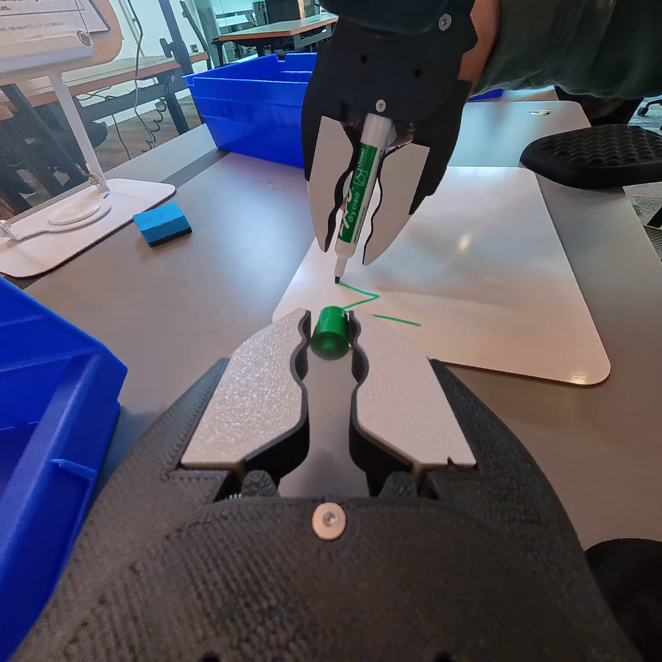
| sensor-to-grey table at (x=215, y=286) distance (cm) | 26.1 |
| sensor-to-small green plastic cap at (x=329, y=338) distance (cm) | 12.4 |
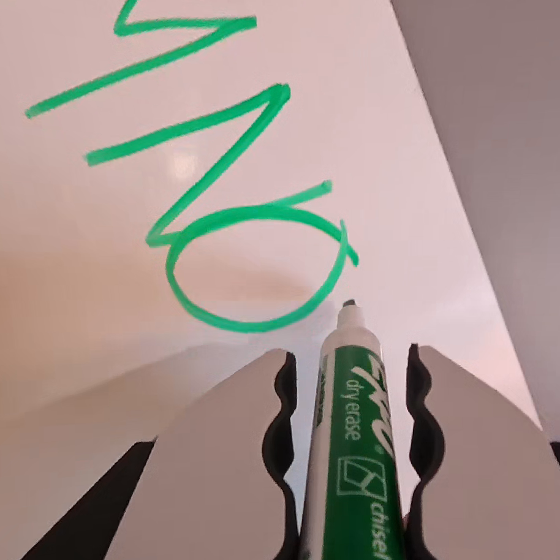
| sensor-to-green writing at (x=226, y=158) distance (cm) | 17.3 |
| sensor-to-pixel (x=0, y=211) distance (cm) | 17.5 |
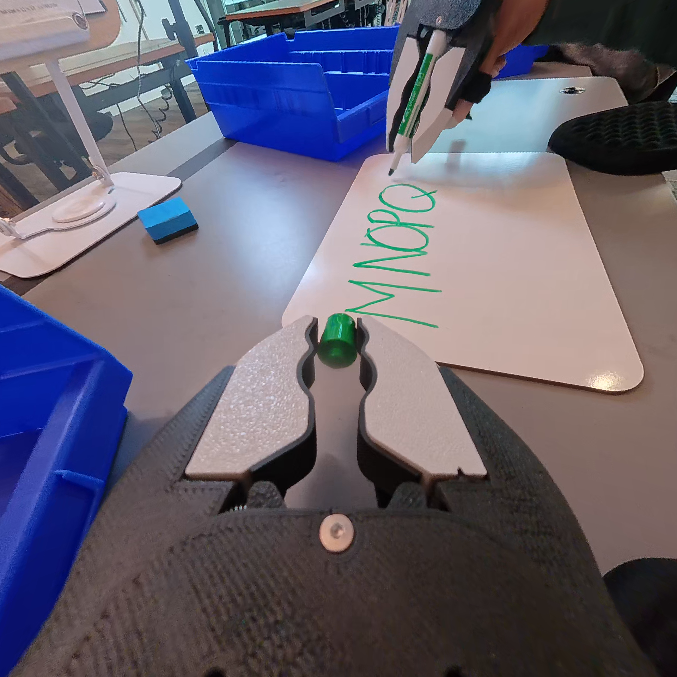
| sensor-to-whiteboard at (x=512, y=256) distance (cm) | 23.6 |
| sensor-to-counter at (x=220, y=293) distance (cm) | 25.1 |
